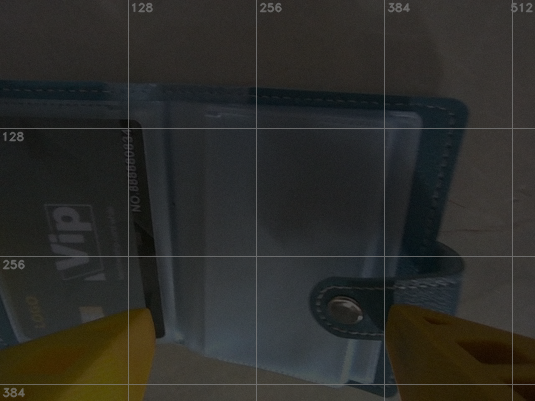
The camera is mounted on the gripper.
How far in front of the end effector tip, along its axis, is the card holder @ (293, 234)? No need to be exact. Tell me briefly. It's 0.02 meters.
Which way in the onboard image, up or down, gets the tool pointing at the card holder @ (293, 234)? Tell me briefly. Up, in the image.
